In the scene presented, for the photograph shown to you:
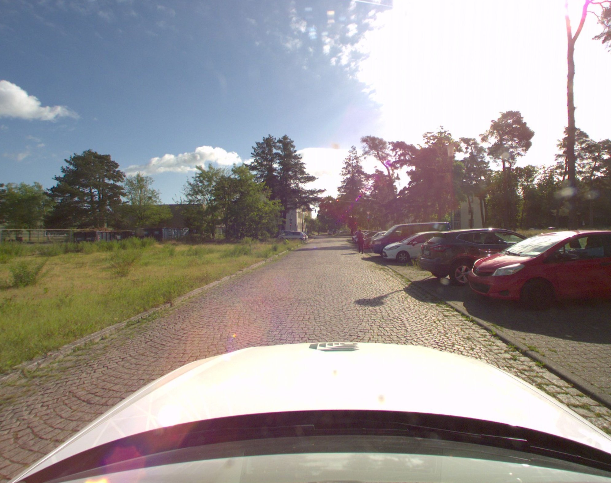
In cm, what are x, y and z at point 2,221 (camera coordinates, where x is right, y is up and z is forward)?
(-6611, 455, 7106)

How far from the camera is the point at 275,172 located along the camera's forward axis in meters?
66.6

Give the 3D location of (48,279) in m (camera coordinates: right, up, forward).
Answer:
(-8.43, -1.22, 10.65)

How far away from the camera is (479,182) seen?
2708 inches

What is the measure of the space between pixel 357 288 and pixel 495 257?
332cm

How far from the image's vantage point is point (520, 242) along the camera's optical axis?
22.1 ft

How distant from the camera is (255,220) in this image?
123 ft

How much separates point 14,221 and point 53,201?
39.3ft

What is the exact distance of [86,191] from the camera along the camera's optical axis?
216ft

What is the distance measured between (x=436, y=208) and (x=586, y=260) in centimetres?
5966

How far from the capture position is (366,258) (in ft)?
54.8

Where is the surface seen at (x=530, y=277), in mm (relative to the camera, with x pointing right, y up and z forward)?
(4421, -709, 5499)

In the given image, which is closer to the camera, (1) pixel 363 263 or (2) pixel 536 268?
(2) pixel 536 268

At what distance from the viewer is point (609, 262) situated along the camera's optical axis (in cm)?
523

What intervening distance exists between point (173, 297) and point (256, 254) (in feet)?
33.6

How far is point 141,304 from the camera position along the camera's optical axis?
253 inches

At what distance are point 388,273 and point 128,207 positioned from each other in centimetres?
6461

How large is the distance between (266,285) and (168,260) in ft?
30.9

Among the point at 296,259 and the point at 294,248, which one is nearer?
the point at 296,259

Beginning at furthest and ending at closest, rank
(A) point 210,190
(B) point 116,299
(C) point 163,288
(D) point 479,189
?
1. (D) point 479,189
2. (A) point 210,190
3. (C) point 163,288
4. (B) point 116,299

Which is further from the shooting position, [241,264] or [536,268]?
[241,264]

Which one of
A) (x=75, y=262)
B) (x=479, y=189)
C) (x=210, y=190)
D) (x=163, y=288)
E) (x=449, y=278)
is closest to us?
(x=163, y=288)

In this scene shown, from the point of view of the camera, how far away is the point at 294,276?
33.2 ft
